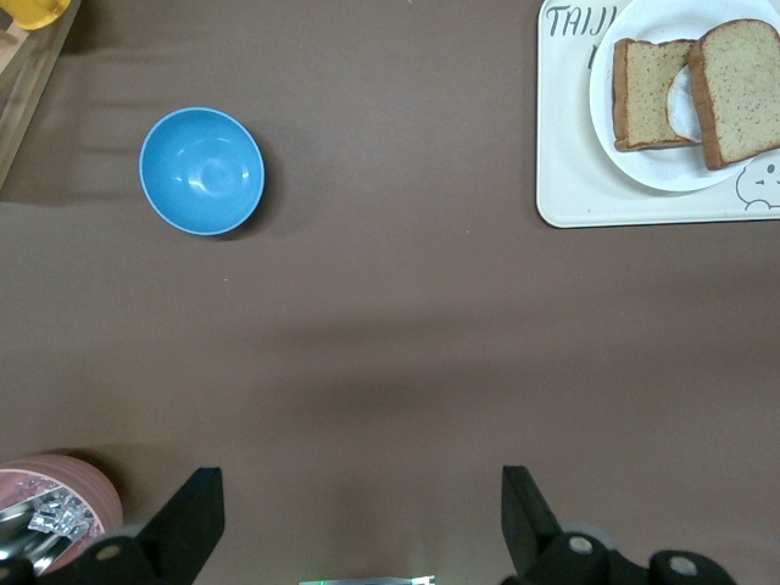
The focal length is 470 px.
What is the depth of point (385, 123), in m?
0.549
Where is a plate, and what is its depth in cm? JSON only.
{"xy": [656, 21], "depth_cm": 52.7}
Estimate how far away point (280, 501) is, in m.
0.635
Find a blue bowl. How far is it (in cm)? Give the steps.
Pixel: (201, 170)
Edges: (201, 107), (201, 234)
Size in pixels = 234 - 107 = 127 px
Actual size ≈ 13.6 cm
Depth = focal length * actual size / size in pixels = 470 * 13.6 / 127 = 50.3 cm
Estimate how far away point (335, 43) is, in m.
0.533
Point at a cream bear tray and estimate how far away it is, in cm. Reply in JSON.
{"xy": [583, 191], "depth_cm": 56.6}
